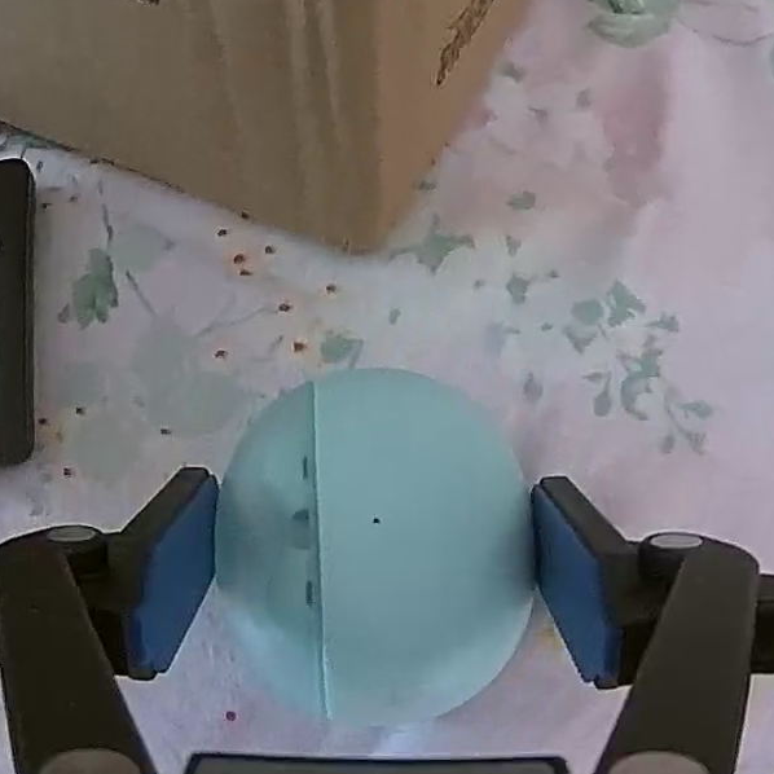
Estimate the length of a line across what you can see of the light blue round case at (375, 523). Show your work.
Actual size ≈ 5.1 cm
Edge pixels: (375, 370), (375, 725)
Apparent size = 725 - 370 = 355 px
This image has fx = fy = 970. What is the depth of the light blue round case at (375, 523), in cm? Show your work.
Distance = focal length * actual size / apparent size = 970 * 5.1 / 355 = 13.9 cm
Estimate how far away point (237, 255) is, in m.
0.191
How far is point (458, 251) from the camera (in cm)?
19.0
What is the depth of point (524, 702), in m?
0.145
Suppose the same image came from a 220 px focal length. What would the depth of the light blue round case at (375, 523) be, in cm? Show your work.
Distance = focal length * actual size / apparent size = 220 * 5.1 / 355 = 3.2 cm
